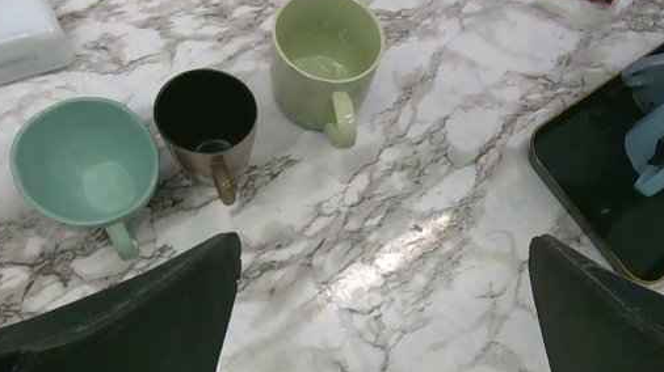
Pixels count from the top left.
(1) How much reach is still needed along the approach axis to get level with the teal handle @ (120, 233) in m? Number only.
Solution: 0.108
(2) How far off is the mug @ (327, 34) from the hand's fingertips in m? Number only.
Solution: 0.340
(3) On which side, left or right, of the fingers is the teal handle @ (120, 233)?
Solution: left
